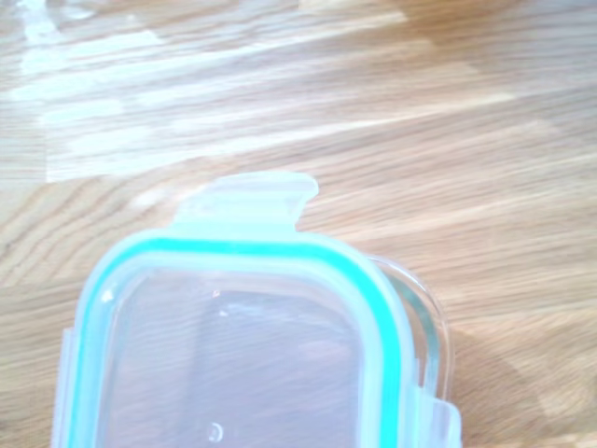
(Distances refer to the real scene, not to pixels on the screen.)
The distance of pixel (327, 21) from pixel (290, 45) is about 2 centimeters.
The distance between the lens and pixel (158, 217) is 28 centimeters.
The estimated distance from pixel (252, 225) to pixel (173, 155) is 6 centimeters.
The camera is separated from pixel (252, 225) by 27 centimeters.
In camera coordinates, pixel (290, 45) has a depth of 29 centimeters.
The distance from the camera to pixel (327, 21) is 29 centimeters.
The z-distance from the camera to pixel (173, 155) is 29 centimeters.
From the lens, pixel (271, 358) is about 26 centimeters away.
